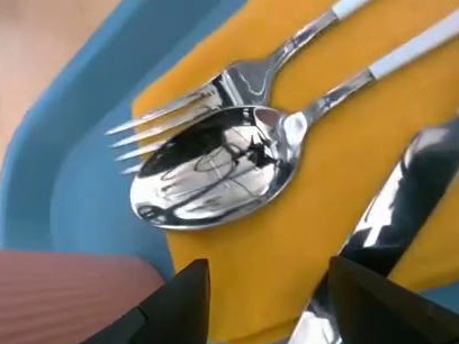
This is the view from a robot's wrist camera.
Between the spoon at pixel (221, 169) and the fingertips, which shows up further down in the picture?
the fingertips
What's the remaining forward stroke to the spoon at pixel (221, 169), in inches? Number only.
0.9
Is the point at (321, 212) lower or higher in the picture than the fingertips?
higher
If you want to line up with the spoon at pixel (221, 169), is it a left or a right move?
left
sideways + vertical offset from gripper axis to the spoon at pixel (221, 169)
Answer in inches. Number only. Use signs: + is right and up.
(-0.6, +1.0)
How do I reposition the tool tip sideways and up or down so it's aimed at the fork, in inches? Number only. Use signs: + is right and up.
(-0.3, +2.0)
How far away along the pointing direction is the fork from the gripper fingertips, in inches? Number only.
1.3
